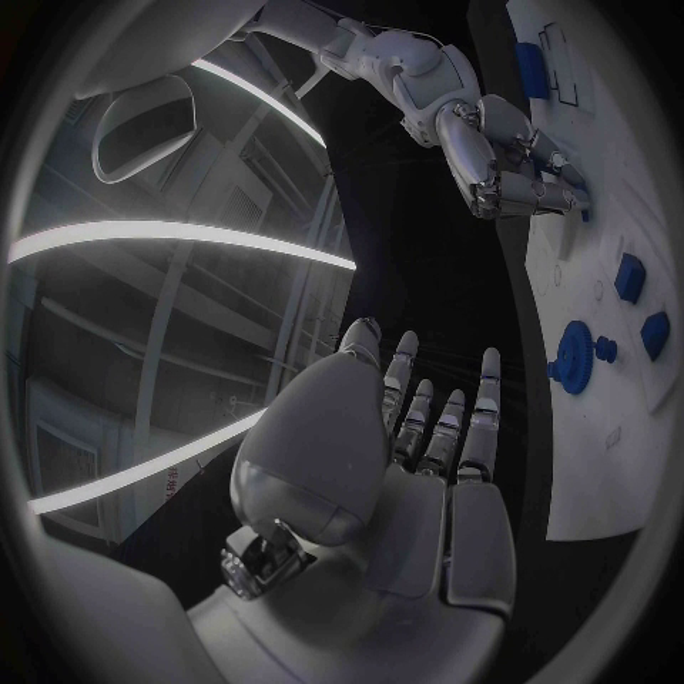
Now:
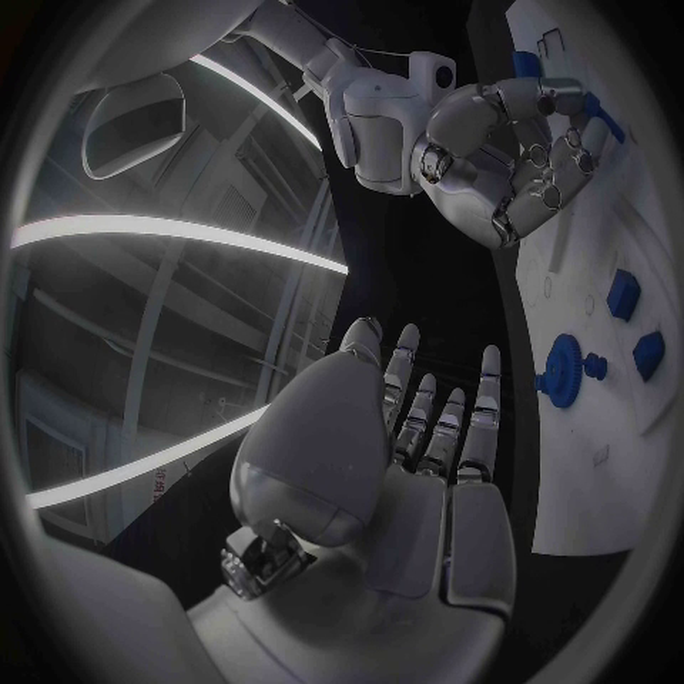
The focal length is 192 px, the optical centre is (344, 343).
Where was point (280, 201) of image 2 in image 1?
[285, 200]
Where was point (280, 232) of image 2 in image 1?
[286, 231]
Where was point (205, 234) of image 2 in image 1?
[213, 235]
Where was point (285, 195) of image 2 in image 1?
[291, 194]
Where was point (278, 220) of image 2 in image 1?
[284, 218]
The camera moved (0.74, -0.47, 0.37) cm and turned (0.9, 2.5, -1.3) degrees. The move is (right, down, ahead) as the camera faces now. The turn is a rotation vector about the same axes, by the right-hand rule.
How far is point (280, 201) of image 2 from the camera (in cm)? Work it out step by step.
Match in image 1: (285, 200)
Lens distortion: too large to triangulate
Depth ≈ 229.7 cm
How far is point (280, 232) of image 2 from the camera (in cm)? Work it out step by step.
Match in image 1: (286, 231)
Lens distortion: too large to triangulate
Depth ≈ 235.1 cm
